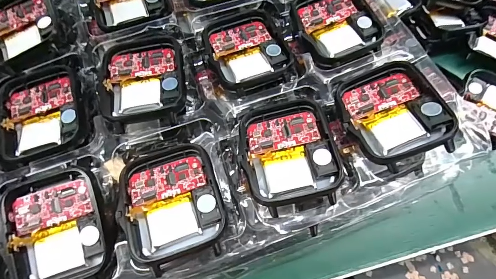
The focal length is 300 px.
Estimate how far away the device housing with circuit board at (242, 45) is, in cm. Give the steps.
Edges: (208, 65), (285, 41)
True span ≈ 4.0 cm
Span in pixels = √((285 − 208)² + (65 − 41)²) = 81 px
Depth = focal length × true span ÷ span in pixels = 300 × 4.0 ÷ 81 = 14.8 cm
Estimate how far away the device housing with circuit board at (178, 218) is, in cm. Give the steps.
Edges: (177, 145), (216, 255)
True span ≈ 4.6 cm
Span in pixels = √((216 − 177)² + (255 − 145)²) = 117 px
Depth = focal length × true span ÷ span in pixels = 300 × 4.6 ÷ 117 = 11.8 cm
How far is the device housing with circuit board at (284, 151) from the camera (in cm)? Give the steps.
Edges: (276, 103), (301, 202)
True span ≈ 4.2 cm
Span in pixels = √((301 − 276)² + (202 − 103)²) = 102 px
Depth = focal length × true span ÷ span in pixels = 300 × 4.2 ÷ 102 = 12.4 cm
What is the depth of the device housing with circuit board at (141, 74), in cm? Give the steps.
Edges: (97, 87), (186, 87)
True span ≈ 4.1 cm
Span in pixels = 186 − 97 = 89 px
Depth = focal length × true span ÷ span in pixels = 300 × 4.1 ÷ 89 = 13.8 cm
